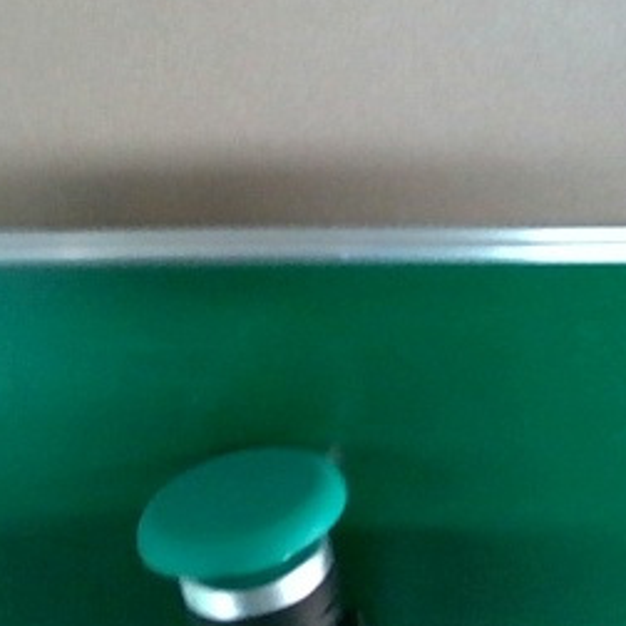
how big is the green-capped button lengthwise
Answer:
4.1 centimeters
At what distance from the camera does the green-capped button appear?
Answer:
18.2 centimeters
